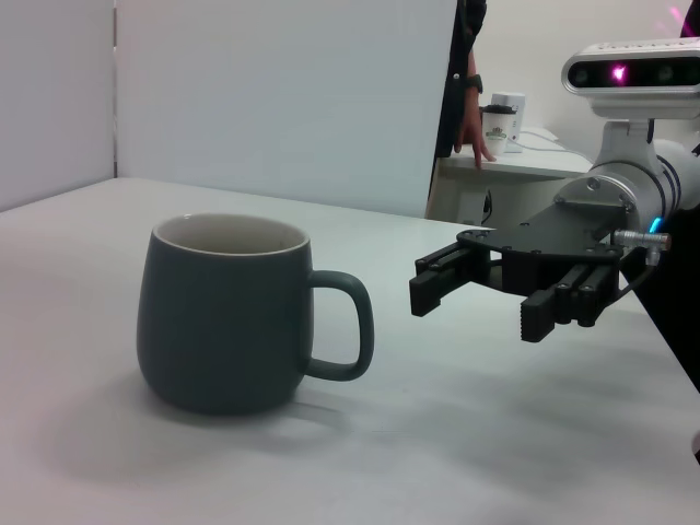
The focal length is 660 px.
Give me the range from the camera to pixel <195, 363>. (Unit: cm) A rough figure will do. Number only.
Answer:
33
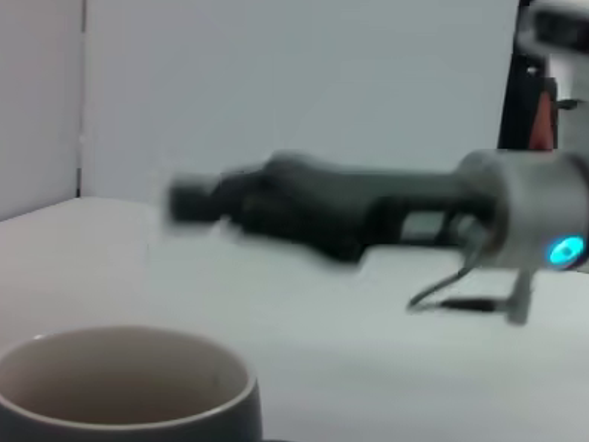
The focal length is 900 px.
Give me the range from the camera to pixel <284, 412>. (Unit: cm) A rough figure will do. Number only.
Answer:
46
